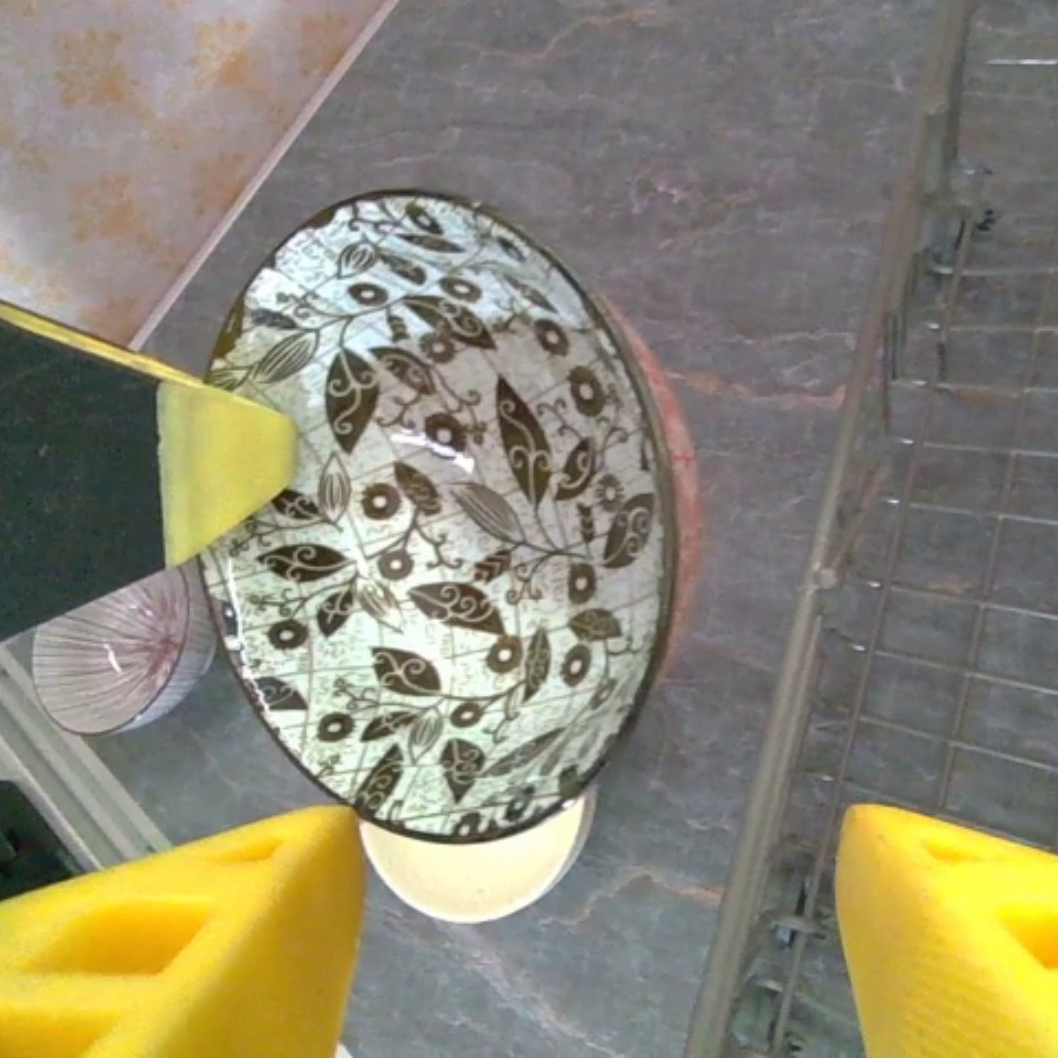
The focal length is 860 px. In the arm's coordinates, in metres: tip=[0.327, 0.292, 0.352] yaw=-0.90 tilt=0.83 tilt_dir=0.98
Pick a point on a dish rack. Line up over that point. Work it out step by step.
Dish rack: at (1052, 549)
Spot straight below the gripper: (829, 819)
Offset right in the image ≈ 0.111 m
Offset up in the image ≈ 0.117 m
Image right, in the arm's axes = (cos(yaw), sin(yaw)) = (cos(-0.90), sin(-0.90)) = (0.622, -0.783)
Image up, in the arm's axes = (-sin(yaw), cos(yaw)) = (0.783, 0.622)
Move = offset right × image right + offset up × image up = 0.111 × (0.622, -0.783) + 0.117 × (0.783, 0.622) = (0.161, -0.014) m
Target = tip + move = (0.327, 0.292) + (0.161, -0.014) = (0.488, 0.278) m
Length of the move = √(0.161² + (-0.014)²) = 0.162 m
Lined up before moving (within 0.02 m)? 0.162 ≥ 0.02, so no
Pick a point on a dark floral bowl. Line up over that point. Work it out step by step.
Dark floral bowl: at (444, 611)
Spot straight below the gripper: (829, 819)
Offset right in the image ≈ -0.065 m
Offset up in the image ≈ 0.049 m
Image right, in the arm's axes = (cos(yaw), sin(yaw)) = (cos(-0.90), sin(-0.90)) = (0.622, -0.783)
Image up, in the arm's axes = (-sin(yaw), cos(yaw)) = (0.783, 0.622)
Move = offset right × image right + offset up × image up = -0.065 × (0.622, -0.783) + 0.049 × (0.783, 0.622) = (-0.002, 0.081) m
Target = tip + move = (0.327, 0.292) + (-0.002, 0.081) = (0.325, 0.373) m
Length of the move = √((-0.002)² + 0.081²) = 0.081 m
Lined up before moving (within 0.02 m)? 0.081 ≥ 0.02, so no
